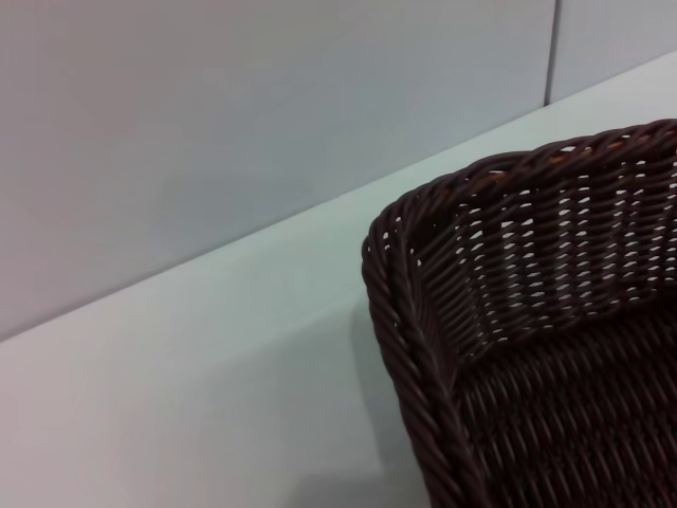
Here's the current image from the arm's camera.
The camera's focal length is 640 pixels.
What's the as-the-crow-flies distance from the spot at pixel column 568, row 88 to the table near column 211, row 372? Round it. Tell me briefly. About 35 centimeters.
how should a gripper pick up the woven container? pinch its thick braided rim with one finger inside and one outside, then lift slowly so it doesn't tip.
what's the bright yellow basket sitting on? the basket is actually dark brown, and it's sitting on a plain white surface.
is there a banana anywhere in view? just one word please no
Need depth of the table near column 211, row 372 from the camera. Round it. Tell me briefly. 42 centimeters from the camera.
